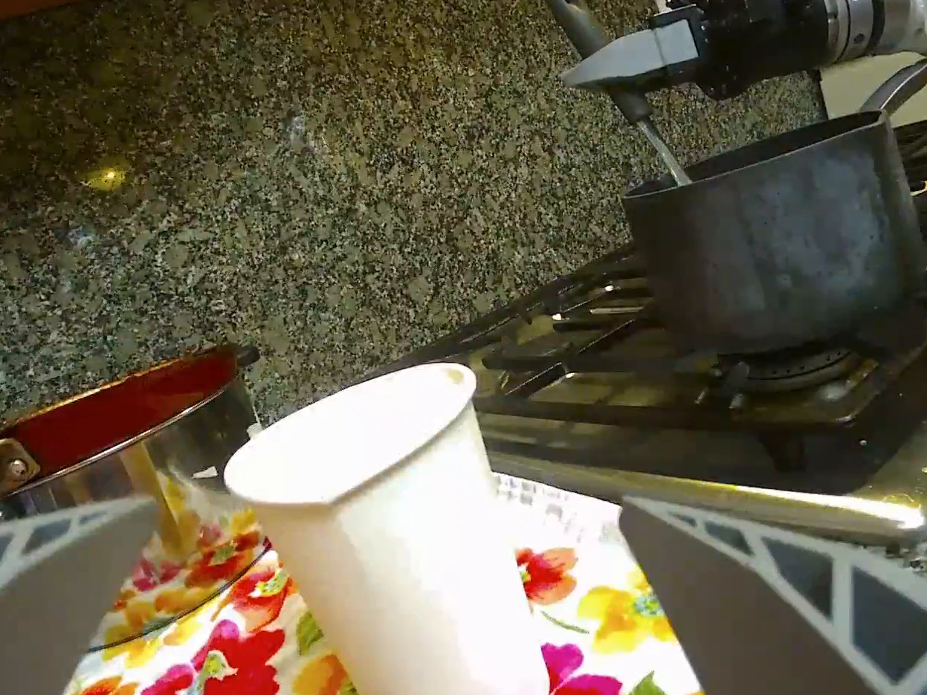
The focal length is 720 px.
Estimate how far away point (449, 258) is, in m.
0.813
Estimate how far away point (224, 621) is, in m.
0.359
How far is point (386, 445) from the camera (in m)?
0.247
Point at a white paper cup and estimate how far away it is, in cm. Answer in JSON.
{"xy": [369, 487], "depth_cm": 18.2}
